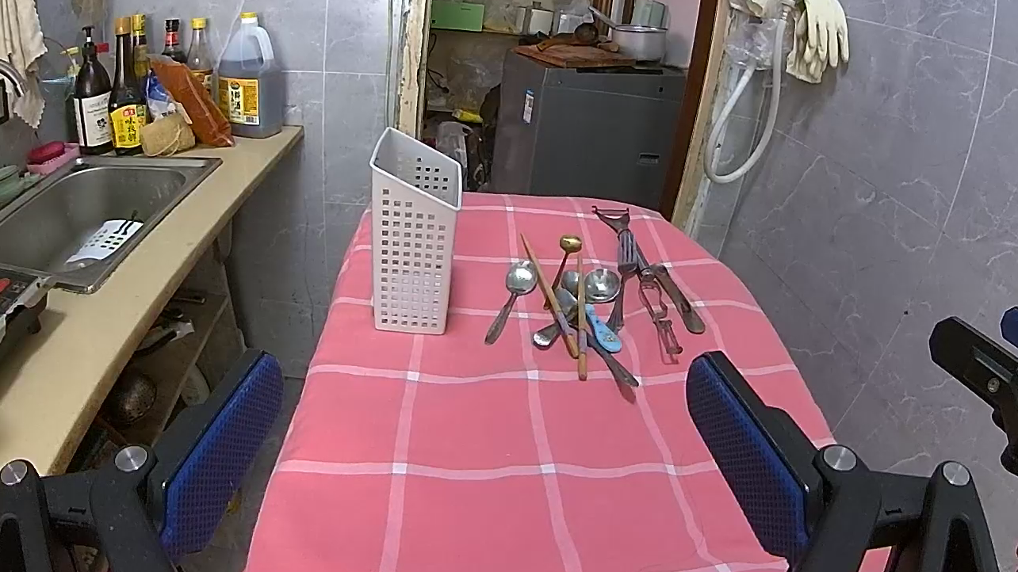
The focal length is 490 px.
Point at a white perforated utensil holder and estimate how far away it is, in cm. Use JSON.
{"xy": [411, 197], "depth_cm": 39.5}
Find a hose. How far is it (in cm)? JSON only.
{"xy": [777, 65], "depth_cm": 85.6}
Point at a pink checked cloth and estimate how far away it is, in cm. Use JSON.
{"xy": [473, 520], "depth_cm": 26.7}
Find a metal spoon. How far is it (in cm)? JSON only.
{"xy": [522, 280], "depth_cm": 54.4}
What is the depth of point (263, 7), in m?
0.873
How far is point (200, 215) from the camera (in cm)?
59.3
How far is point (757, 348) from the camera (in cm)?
45.3
